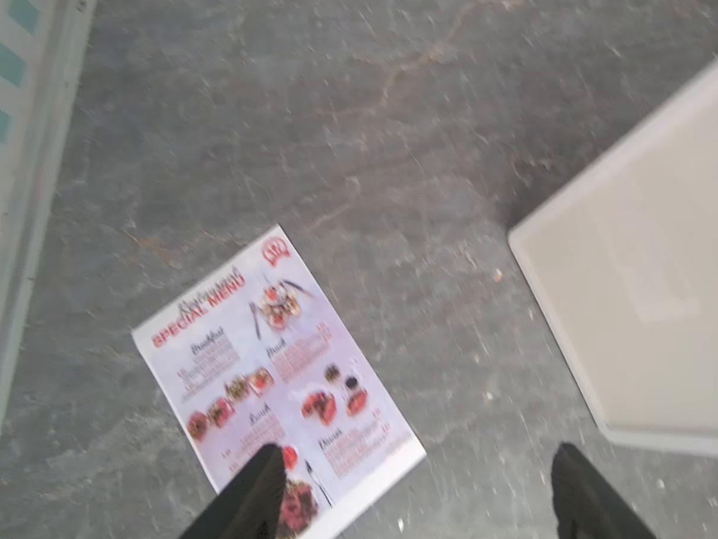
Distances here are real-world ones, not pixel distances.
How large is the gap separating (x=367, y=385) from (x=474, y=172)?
0.637 ft

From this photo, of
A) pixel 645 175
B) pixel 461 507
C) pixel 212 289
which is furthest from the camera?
pixel 212 289

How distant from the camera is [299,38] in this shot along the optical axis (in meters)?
0.390

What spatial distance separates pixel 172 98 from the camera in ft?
1.281

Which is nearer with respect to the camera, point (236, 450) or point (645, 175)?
point (645, 175)

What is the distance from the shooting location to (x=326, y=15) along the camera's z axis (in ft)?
1.284

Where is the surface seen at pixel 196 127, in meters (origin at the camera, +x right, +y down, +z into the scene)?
(-0.146, -0.124, 0.382)

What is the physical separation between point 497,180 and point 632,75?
0.175 meters

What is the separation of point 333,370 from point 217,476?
0.356 ft

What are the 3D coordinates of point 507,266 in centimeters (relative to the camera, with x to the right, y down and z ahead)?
(12.9, -0.3, 32.7)

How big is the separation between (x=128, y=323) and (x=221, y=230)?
99mm

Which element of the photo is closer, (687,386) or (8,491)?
(687,386)

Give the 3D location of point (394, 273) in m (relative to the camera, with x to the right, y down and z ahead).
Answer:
(0.032, 0.002, 0.337)

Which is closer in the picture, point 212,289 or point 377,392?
point 377,392

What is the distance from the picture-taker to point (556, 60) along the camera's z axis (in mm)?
357

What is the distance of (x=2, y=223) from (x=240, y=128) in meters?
0.247

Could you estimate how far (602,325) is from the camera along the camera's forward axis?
0.258 m

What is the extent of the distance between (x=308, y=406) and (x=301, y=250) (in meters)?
0.118

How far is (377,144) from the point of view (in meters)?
0.360

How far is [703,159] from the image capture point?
163 millimetres

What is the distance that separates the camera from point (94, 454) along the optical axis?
1.107 feet

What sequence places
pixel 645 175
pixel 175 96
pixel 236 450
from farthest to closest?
pixel 175 96, pixel 236 450, pixel 645 175

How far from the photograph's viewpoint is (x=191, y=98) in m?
0.389
